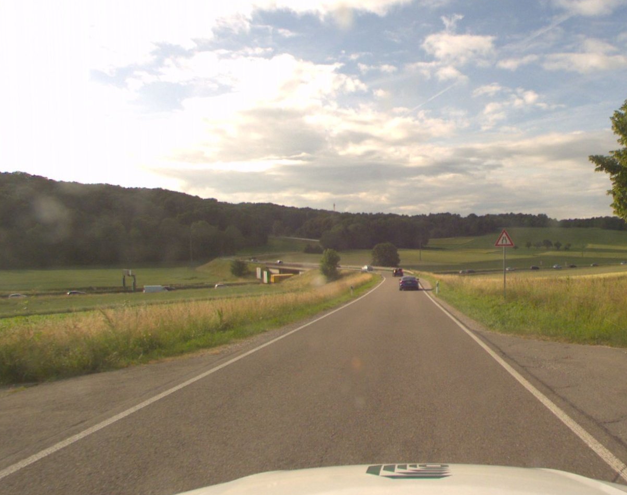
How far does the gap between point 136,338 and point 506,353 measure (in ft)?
25.8

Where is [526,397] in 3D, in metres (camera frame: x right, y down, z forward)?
(2.63, 1.82, 5.77)

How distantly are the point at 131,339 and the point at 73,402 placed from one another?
4.81 meters

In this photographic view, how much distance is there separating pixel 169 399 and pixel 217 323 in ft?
28.9

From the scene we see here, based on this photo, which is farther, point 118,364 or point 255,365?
point 118,364

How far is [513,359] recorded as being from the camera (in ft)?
27.5

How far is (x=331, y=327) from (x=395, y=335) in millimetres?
3213

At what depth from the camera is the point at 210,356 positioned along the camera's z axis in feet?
35.1

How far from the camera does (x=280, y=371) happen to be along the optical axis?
8455 millimetres

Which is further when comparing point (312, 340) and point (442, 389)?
point (312, 340)

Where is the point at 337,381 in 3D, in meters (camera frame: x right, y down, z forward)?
(0.38, 1.91, 7.20)

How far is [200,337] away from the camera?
13679 millimetres

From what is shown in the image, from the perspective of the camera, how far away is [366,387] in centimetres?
676

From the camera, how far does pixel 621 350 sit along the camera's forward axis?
893 cm

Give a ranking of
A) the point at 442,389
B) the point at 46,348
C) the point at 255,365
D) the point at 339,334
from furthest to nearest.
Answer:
1. the point at 339,334
2. the point at 46,348
3. the point at 255,365
4. the point at 442,389

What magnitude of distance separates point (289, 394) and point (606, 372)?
4.79 m

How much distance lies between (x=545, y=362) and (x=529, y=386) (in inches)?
77.8

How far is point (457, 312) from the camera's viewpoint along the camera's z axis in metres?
20.1

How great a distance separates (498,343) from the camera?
34.2ft

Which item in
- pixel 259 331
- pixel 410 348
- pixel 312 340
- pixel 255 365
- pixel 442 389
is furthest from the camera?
pixel 259 331

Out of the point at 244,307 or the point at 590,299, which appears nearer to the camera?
the point at 590,299

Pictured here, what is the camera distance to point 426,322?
15878 mm

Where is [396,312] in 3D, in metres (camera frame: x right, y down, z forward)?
(3.60, 2.73, 20.90)
